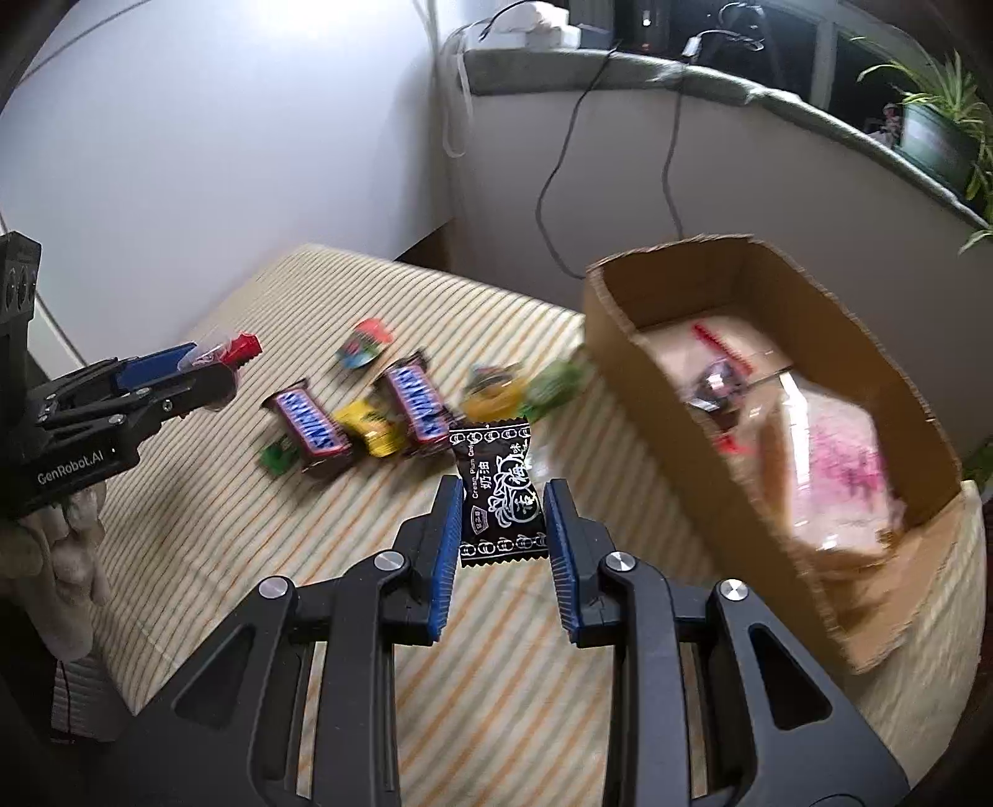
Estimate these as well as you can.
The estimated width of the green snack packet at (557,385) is 0.023 m.
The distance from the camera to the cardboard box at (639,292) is 0.233 m.
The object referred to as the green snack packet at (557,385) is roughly 0.044 m long.
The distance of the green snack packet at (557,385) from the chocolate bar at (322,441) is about 0.138 m.
